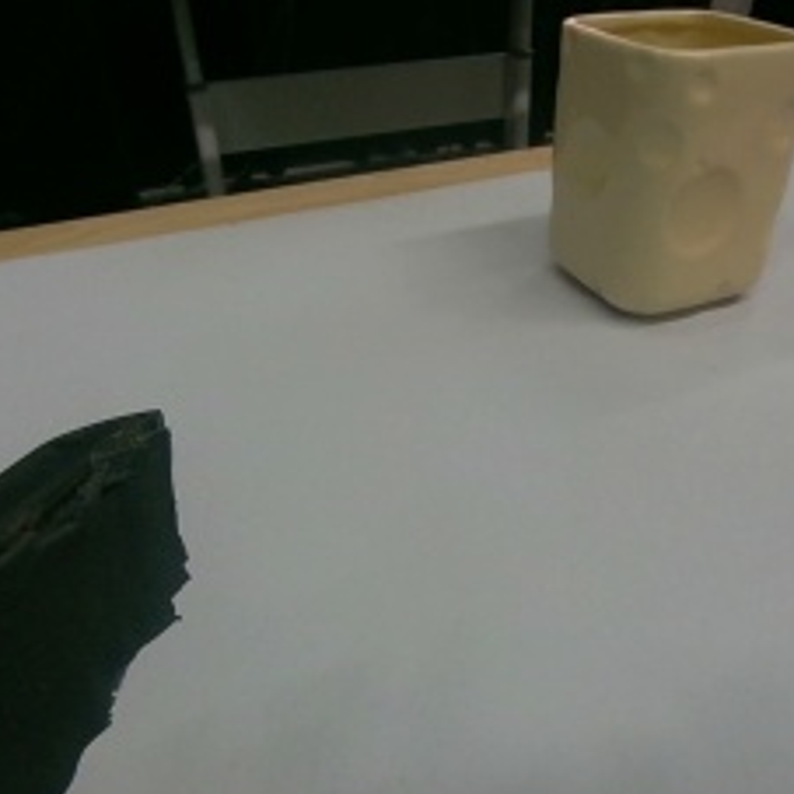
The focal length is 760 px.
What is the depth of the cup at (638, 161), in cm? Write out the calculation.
Physical span ≈ 9.7 cm
Endpoints: (552, 158), (787, 168)
Span in pixels = √((787 - 552)² + (168 - 158)²) = 235 px
Distance = focal length × physical span / span in pixels = 760 × 9.7 / 235 = 31.4 cm
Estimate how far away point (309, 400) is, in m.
0.286
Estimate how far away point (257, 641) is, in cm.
20.0
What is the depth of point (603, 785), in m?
0.171
